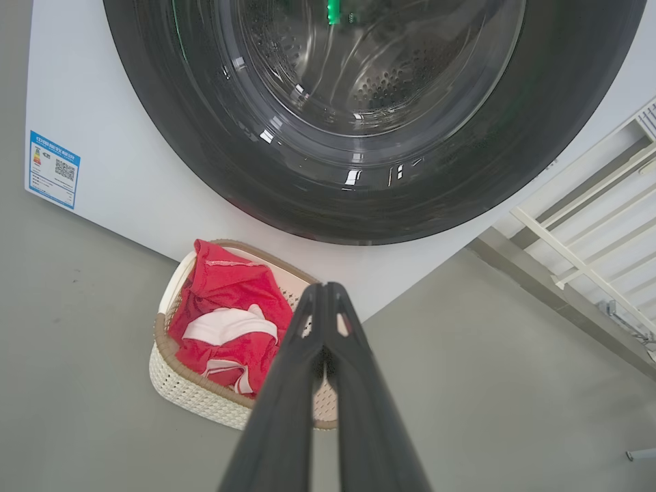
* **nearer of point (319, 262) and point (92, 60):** Point (92, 60).
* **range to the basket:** 39.9cm.
